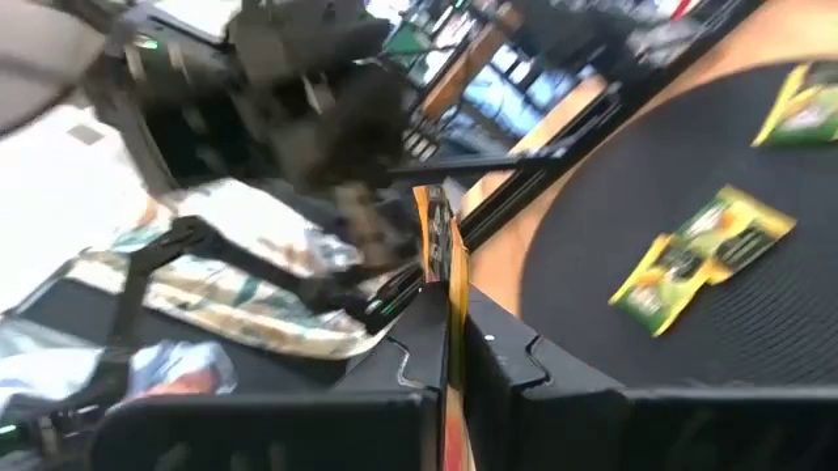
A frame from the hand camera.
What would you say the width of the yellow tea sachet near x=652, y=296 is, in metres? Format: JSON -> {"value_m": 0.074}
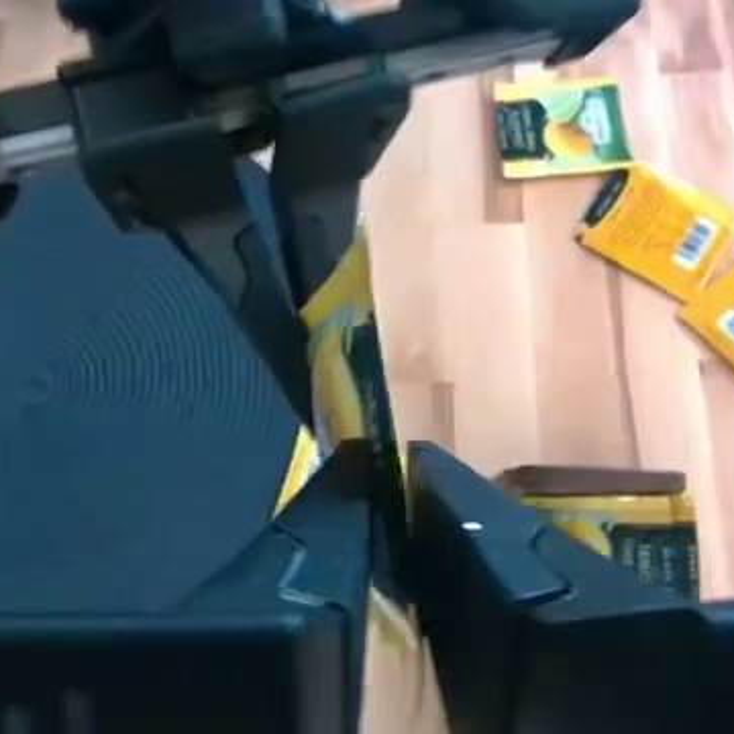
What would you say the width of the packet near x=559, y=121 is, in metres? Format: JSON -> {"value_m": 0.074}
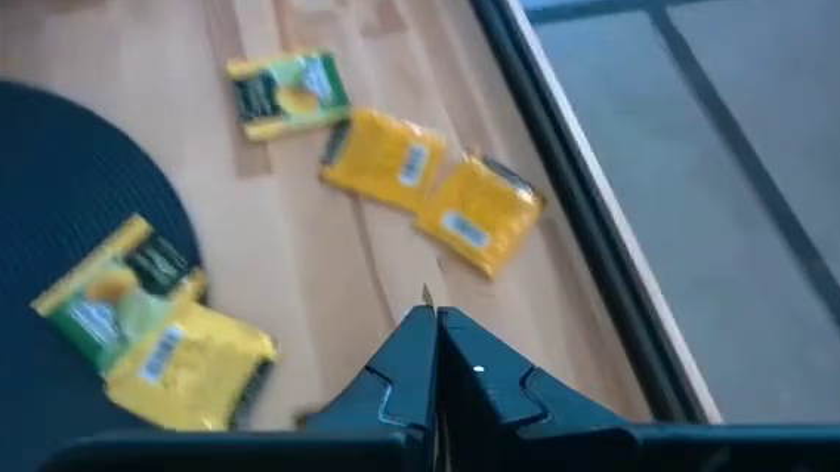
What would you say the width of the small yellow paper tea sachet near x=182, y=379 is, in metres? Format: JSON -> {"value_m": 0.067}
